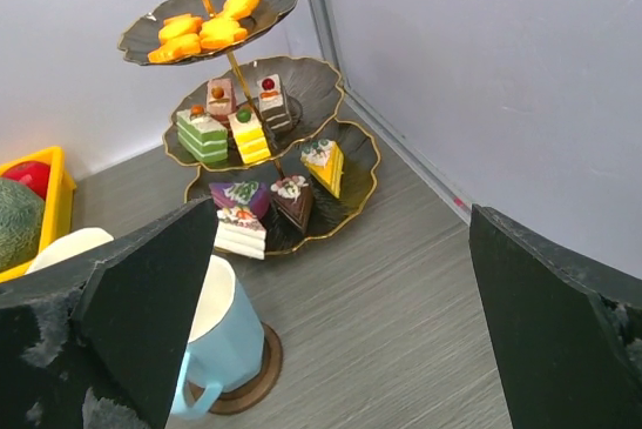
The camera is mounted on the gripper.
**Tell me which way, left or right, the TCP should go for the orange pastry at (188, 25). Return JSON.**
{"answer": "left"}

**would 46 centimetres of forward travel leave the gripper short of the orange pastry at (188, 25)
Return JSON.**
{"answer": false}

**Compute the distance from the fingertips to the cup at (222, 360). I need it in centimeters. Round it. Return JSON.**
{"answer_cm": 27}

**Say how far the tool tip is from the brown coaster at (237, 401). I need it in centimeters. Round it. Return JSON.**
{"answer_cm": 33}

